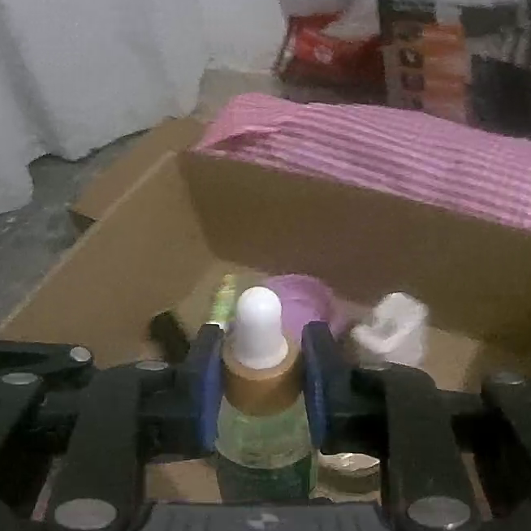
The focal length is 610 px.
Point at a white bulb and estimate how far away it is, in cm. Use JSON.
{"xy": [261, 319], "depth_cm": 12.0}
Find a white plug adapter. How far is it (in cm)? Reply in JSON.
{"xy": [390, 327], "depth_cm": 34.4}
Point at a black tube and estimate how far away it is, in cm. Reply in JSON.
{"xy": [169, 335], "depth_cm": 41.2}
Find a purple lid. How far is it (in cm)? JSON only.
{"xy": [309, 291], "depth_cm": 41.3}
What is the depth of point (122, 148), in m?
1.425
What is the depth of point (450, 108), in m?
1.219
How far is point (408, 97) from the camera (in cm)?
125.1
